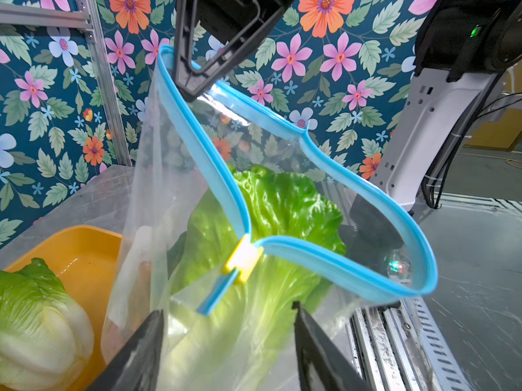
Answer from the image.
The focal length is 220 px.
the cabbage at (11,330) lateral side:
Left.
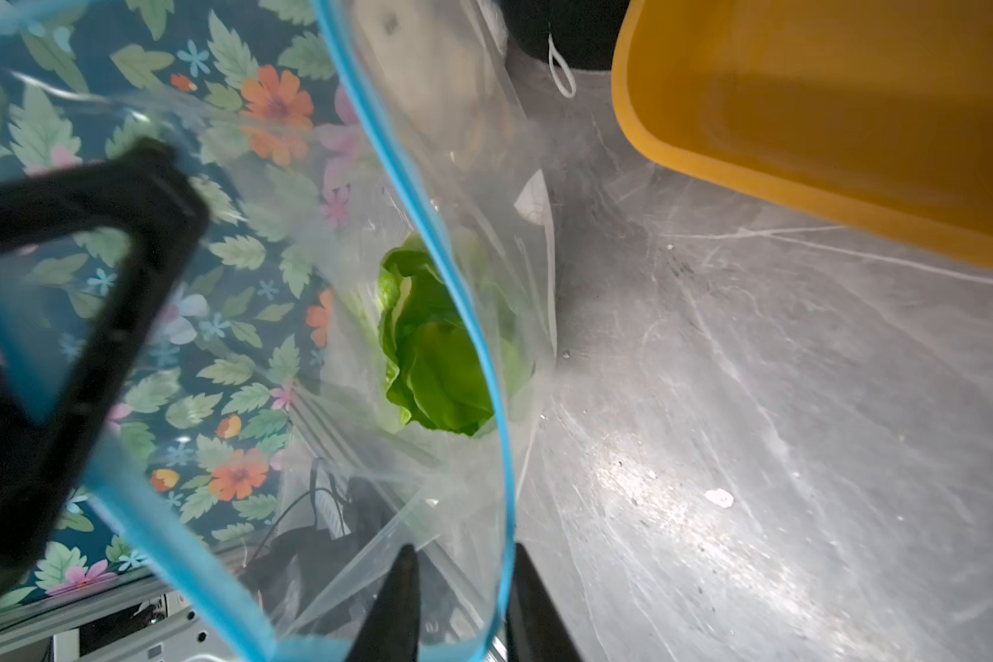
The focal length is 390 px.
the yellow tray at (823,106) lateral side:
Right.
